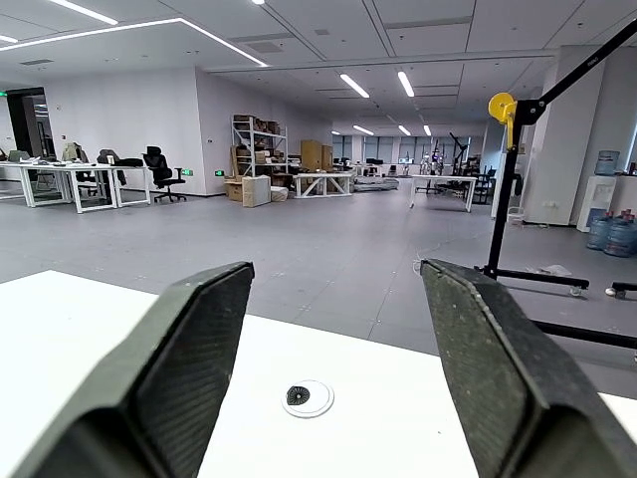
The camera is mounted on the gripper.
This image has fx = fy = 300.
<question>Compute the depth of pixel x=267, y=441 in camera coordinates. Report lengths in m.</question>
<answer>~0.290 metres</answer>
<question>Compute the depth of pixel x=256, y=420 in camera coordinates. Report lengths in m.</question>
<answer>~0.313 metres</answer>
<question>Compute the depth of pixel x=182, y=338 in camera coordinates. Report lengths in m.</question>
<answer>~0.062 metres</answer>
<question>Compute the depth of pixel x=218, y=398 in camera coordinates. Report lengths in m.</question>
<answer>~0.079 metres</answer>
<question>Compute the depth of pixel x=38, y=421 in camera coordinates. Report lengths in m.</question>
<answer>~0.301 metres</answer>
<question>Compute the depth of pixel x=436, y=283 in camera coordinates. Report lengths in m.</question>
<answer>~0.087 metres</answer>
